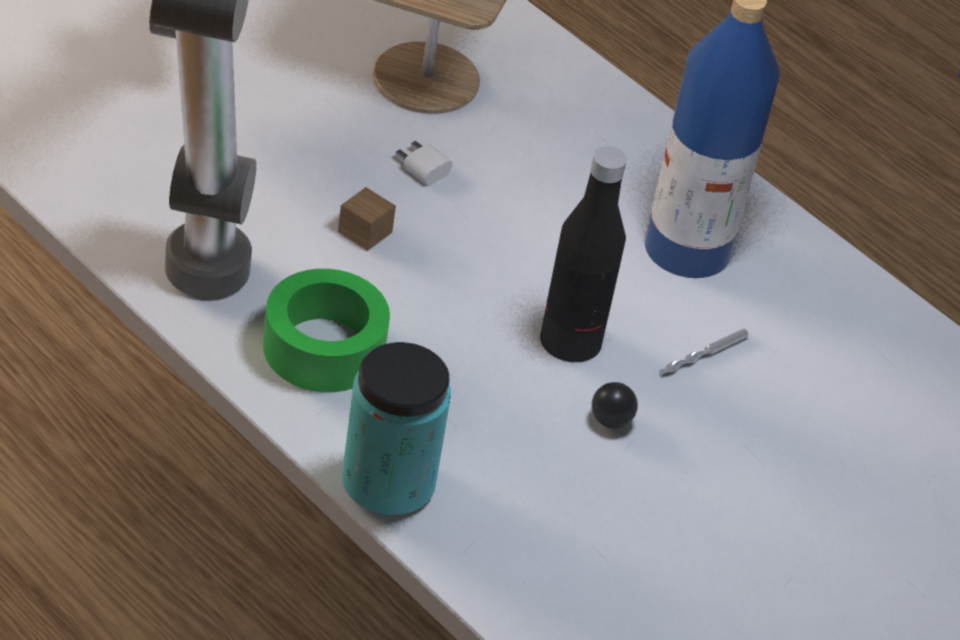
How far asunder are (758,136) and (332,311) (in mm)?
434

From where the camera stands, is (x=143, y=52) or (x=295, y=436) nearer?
(x=295, y=436)

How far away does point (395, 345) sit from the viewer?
2.09 meters

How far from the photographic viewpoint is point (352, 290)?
89.19 inches

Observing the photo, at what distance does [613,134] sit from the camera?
2.55 m

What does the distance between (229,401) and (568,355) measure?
1.062 ft

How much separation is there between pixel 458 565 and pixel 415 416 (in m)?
0.15

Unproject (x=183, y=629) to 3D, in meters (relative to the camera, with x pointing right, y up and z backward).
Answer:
(-0.358, -0.373, -2.943)

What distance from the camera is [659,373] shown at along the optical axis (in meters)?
2.30

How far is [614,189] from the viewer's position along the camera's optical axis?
85.50 inches

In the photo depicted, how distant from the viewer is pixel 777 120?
3781 millimetres

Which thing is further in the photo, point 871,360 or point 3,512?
point 3,512

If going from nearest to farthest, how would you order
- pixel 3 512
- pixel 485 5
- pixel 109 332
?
pixel 485 5, pixel 3 512, pixel 109 332

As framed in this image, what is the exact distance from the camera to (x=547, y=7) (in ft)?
12.84

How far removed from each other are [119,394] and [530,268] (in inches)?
38.58

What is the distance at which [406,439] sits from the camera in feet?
6.77

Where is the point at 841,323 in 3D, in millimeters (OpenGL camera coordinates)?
(354, -3, -2386)
